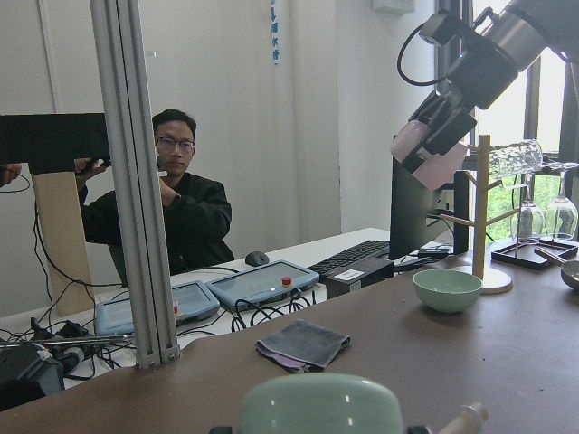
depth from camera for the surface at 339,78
roughly 2.468 metres
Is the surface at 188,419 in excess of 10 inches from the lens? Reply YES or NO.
YES
